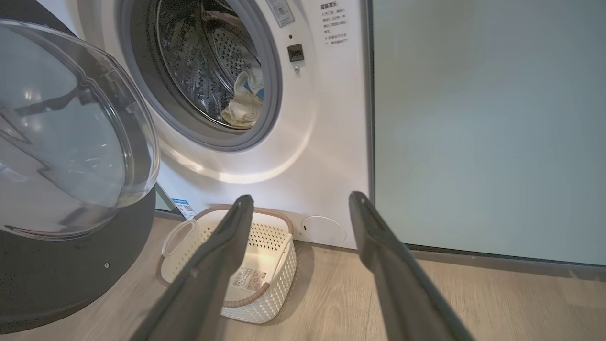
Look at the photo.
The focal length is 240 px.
Determine whether point x=465, y=163 or point x=479, y=234 is closer to the camera.
point x=465, y=163
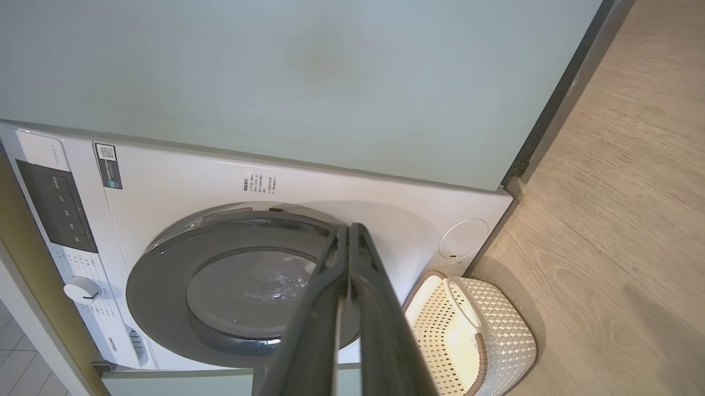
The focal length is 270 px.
Determine whether point x=171, y=226 or point x=413, y=287 is closer to the camera.
point x=171, y=226
